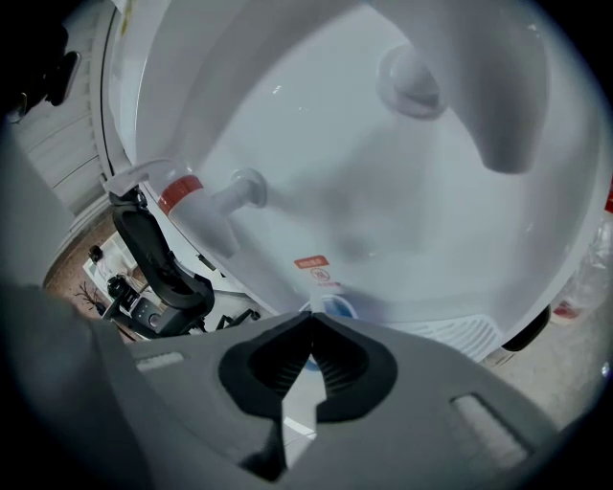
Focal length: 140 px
### Camera distance of pixel (260, 201)?
1) 97 mm 2) 27 mm 3) 51 mm
1

### The small blue paper cup located at (337, 308) is how far from pixel (259, 148)?
1) 88 mm 2) 157 mm
2

### nearer the camera? pixel (390, 335) or the small blue paper cup located at (337, 308)
1) pixel (390, 335) 2) the small blue paper cup located at (337, 308)
1

### What depth does the camera see pixel (259, 148) at?
1) 26 mm 2) 71 mm 3) 36 mm 4) 51 mm
2

### Which is closer to the camera if you compare pixel (377, 321) and pixel (368, 252)?
1) pixel (377, 321) 2) pixel (368, 252)
2

### Please determine whether pixel (233, 261) is closer to the camera than pixel (329, 144).
1) No 2) Yes
1

